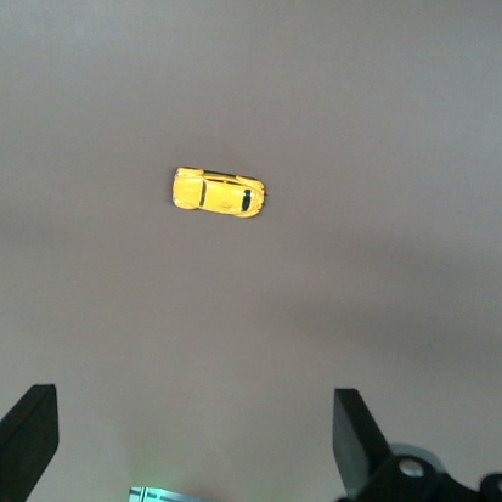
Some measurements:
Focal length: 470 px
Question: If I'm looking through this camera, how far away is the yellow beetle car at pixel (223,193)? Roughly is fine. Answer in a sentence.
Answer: Seen from the camera, the yellow beetle car at pixel (223,193) lies at a depth of 53cm.

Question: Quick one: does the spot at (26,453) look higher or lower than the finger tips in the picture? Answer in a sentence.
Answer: The spot at (26,453) is lower in the picture.

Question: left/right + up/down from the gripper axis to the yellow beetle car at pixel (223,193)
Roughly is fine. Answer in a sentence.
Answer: Aiming the tool tip at the yellow beetle car at pixel (223,193) without moving forward requires 1cm to the right and 5cm up.

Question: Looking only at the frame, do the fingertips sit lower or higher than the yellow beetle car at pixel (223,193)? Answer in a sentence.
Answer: In the frame, the fingertips appear lower than the yellow beetle car at pixel (223,193).

